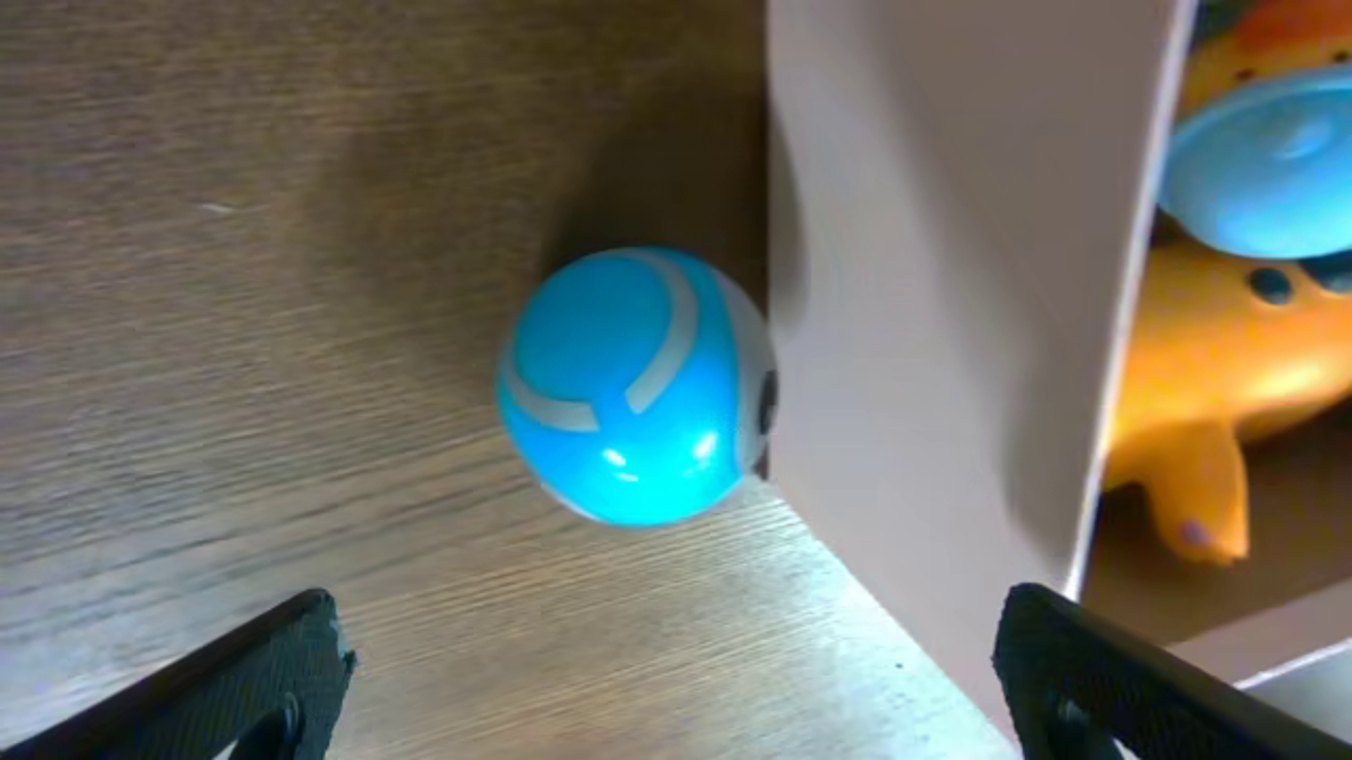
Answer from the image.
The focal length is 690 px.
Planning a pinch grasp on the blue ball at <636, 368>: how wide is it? 2.1in
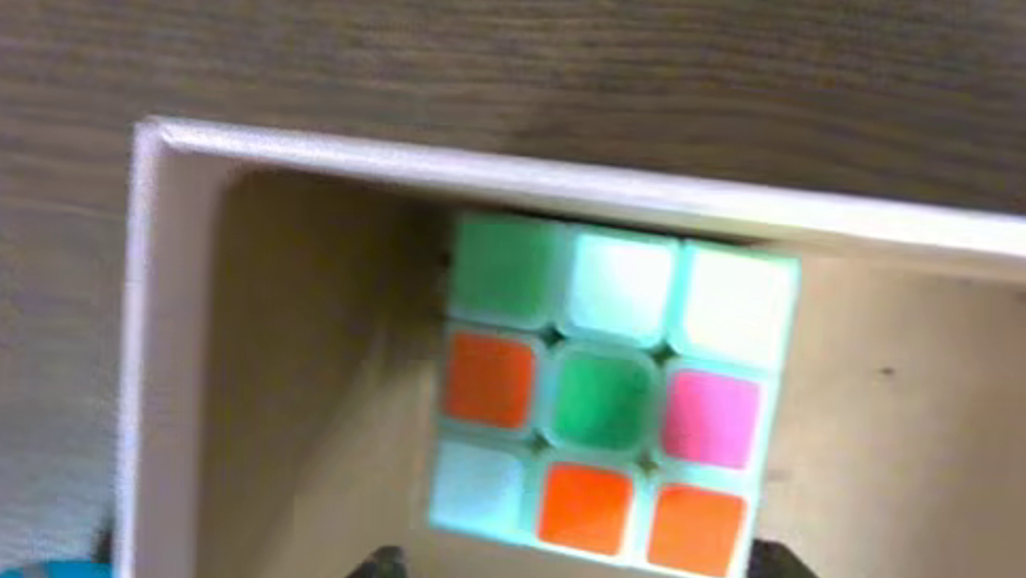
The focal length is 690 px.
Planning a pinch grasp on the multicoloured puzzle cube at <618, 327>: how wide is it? 2.2in
